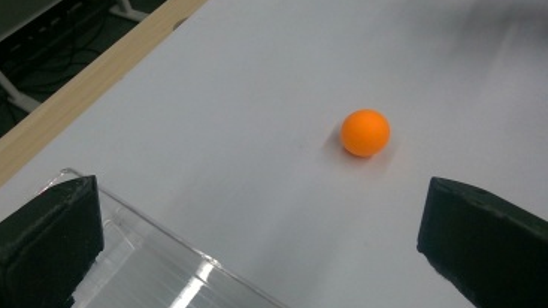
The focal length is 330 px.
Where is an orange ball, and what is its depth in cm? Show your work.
Location: (366, 124)
Endpoints: (341, 133), (388, 133)
Apparent size = 388 - 341 = 47 px
Physical size: about 3.8 cm
Distance from the camera = focal length * physical size / apparent size = 330 * 3.8 / 47 = 26.7 cm
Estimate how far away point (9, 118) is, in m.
1.445
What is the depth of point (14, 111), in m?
1.466
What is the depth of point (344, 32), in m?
0.398
